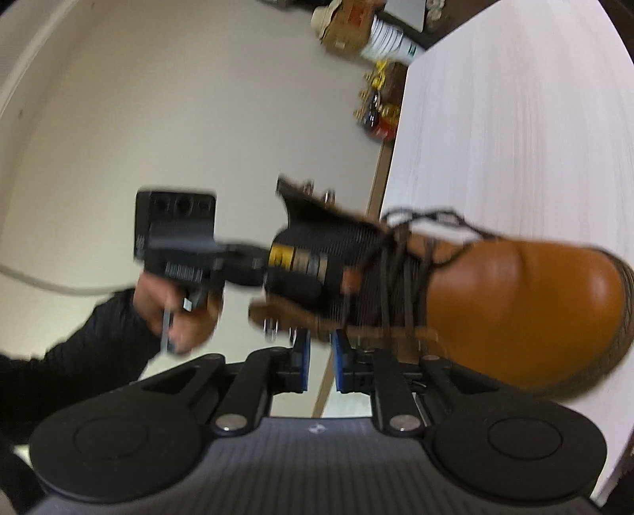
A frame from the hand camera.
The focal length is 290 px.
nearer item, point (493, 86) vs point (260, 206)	Point (493, 86).
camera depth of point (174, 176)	1.42 m.
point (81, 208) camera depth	1.23 m.
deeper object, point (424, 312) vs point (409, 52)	Point (409, 52).
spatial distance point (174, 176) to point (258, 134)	0.54 m.
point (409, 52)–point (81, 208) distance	2.30 m.
